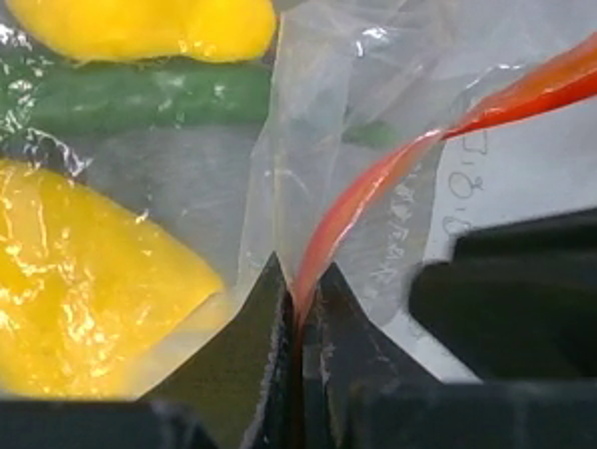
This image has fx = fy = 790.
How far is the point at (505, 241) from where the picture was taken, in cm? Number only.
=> 17.0
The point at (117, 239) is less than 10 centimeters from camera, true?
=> No
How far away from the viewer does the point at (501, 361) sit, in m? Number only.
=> 0.158
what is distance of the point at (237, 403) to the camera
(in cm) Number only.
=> 8.1
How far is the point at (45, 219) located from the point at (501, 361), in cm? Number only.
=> 15.9
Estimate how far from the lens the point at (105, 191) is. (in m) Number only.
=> 0.276
